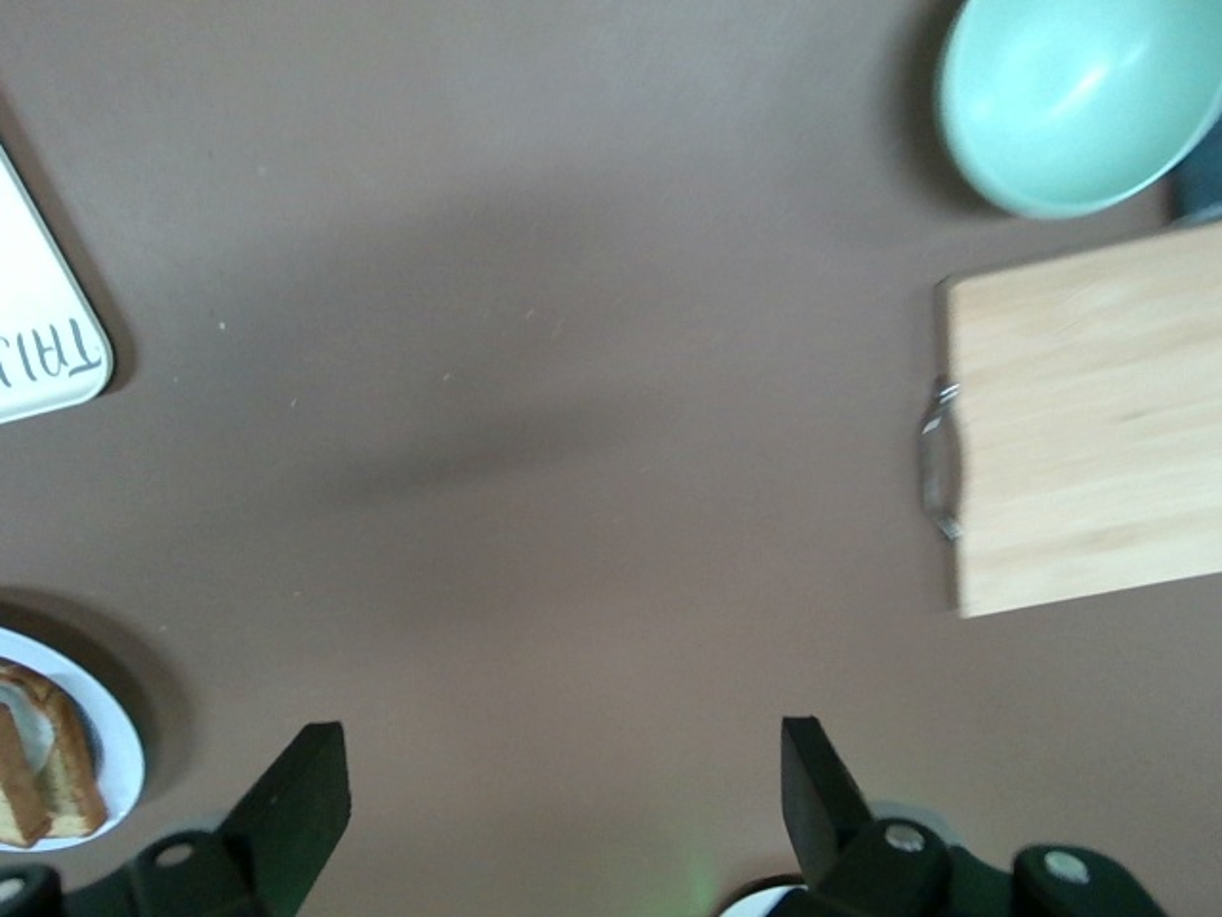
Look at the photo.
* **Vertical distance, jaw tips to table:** 31 centimeters
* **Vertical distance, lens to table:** 44 centimeters
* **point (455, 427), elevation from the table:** 0 centimeters
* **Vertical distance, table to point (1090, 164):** 3 centimeters
